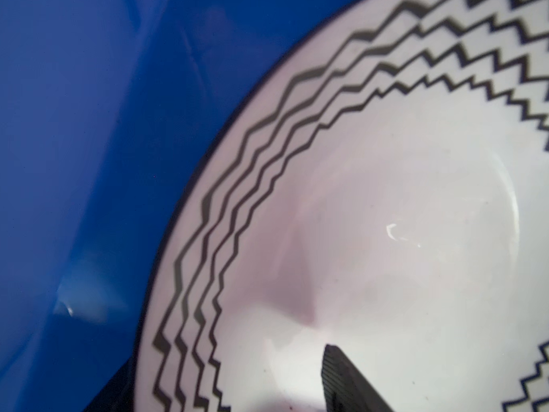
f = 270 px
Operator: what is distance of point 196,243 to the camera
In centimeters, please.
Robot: 6.3 centimeters
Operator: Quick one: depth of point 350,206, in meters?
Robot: 0.103 meters
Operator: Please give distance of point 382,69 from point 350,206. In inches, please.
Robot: 1.7 inches
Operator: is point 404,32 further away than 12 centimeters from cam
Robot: no
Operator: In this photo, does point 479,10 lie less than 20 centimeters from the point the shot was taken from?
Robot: yes
